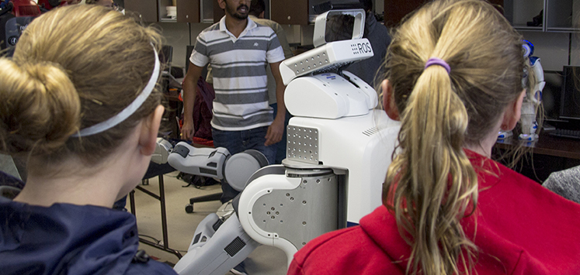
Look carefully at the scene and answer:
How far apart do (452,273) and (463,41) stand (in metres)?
0.27

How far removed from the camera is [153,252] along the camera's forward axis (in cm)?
367

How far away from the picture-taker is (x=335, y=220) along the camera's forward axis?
1.79 m

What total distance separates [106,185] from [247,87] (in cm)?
285

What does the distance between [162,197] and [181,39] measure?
3.37 metres

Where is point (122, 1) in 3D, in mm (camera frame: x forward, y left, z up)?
(6832, 1760, 1435)

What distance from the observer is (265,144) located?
3.71 meters

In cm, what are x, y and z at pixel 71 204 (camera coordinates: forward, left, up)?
(72, 24, -7)

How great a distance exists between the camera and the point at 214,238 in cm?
194

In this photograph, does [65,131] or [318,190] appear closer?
[65,131]

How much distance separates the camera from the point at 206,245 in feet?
6.39

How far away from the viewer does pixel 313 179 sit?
1727mm

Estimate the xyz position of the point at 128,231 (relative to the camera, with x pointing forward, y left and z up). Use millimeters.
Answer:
(757, 187, -109)

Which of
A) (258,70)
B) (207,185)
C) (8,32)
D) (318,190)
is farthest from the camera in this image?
(207,185)

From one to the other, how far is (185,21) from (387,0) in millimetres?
2195

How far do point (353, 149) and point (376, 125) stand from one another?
94mm

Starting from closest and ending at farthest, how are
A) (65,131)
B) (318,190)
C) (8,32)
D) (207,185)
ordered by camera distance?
(65,131)
(318,190)
(8,32)
(207,185)

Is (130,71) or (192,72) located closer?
(130,71)

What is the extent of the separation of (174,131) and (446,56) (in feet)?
15.4

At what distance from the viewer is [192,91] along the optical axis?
3852mm

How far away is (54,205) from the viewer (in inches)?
27.8

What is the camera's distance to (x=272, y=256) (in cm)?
367

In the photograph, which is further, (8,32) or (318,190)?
(8,32)
